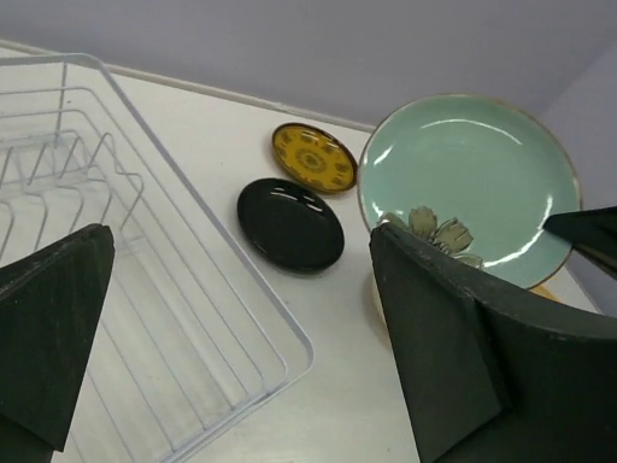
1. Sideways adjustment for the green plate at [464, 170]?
197mm to the right.
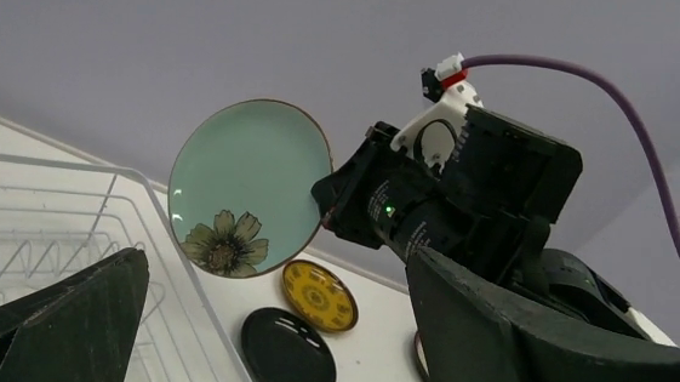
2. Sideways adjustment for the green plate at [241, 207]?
51mm to the left.
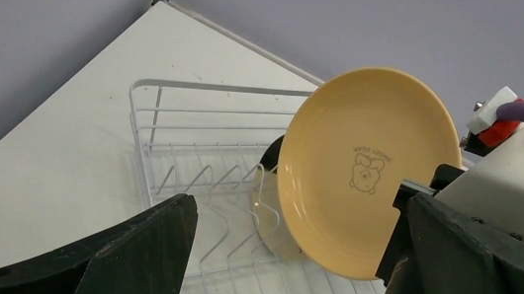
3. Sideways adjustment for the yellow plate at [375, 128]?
62mm to the right.
